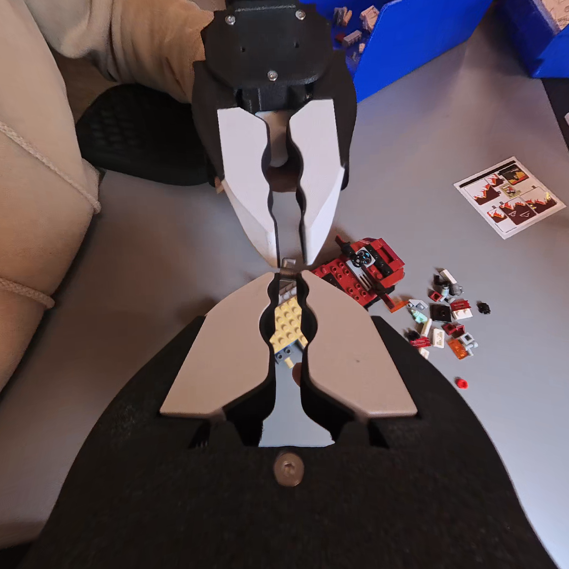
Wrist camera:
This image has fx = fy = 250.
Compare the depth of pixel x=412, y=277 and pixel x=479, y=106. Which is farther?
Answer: pixel x=479, y=106
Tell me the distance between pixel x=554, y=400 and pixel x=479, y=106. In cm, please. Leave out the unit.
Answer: 37.0
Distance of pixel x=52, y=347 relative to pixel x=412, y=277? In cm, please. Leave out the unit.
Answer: 33.8
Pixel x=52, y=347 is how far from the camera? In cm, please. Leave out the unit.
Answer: 22.4
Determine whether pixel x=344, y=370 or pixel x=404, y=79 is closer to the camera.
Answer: pixel x=344, y=370
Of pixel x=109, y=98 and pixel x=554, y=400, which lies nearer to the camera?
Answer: pixel x=554, y=400
